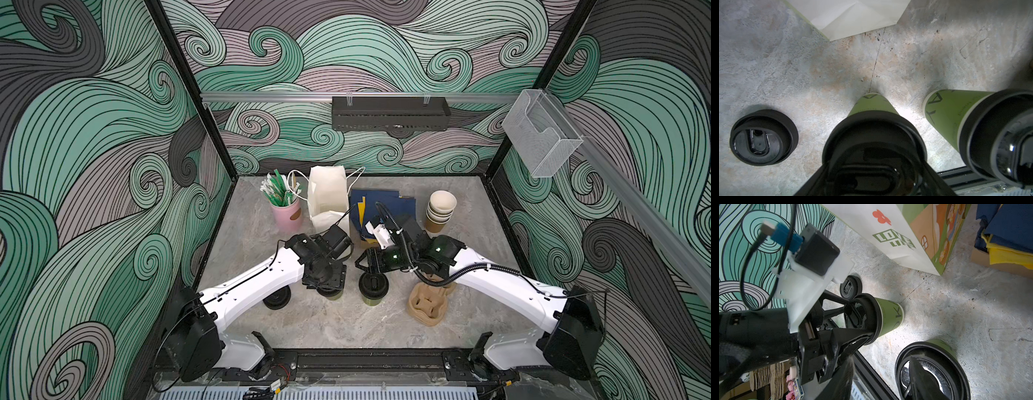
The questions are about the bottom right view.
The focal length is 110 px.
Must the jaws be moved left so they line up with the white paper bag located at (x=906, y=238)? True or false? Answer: False.
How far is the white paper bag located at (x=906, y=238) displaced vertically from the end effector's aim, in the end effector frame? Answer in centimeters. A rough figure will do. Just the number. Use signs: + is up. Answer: 9
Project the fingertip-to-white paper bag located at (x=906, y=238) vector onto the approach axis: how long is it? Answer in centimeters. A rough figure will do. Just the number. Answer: 9
